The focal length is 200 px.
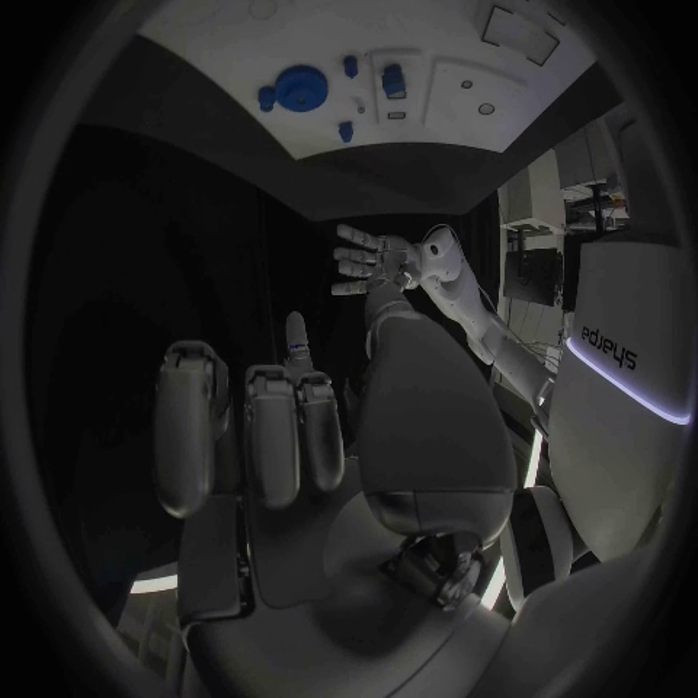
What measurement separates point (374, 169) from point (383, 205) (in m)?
0.23

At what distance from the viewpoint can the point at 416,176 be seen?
0.36 m

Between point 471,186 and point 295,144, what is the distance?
1.361 ft

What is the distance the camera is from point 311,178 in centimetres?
37.7

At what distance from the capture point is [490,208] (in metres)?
1.03

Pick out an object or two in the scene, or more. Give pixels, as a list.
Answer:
- knob (298, 89)

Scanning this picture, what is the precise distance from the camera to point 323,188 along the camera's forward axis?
1.419ft

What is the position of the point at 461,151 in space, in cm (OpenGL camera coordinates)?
(21.0, 28.3, -24.5)

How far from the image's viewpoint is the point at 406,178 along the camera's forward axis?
0.38 meters

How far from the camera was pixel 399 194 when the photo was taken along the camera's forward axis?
1.546 feet

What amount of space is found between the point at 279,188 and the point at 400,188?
12.14 inches

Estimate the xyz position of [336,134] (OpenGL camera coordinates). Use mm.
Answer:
(-13, 269, -236)

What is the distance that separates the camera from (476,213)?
107.1 centimetres

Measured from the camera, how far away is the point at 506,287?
50.97 inches

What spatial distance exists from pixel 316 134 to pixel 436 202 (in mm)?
431
